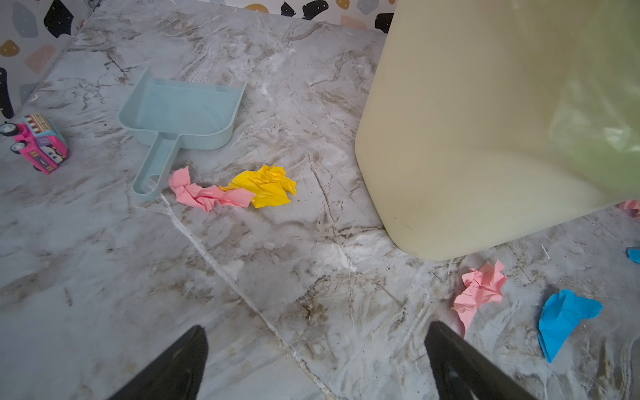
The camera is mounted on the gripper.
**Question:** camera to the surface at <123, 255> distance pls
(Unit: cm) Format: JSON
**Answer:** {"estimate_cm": 20.7}

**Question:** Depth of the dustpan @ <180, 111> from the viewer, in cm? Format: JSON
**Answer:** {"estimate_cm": 28.3}

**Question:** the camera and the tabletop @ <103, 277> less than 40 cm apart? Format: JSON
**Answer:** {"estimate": true}

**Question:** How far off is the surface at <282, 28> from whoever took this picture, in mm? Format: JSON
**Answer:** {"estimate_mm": 389}

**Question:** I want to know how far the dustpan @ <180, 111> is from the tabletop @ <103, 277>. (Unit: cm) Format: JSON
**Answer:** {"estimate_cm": 19.3}

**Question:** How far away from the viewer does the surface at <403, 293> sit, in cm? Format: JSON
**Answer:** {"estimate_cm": 22.7}

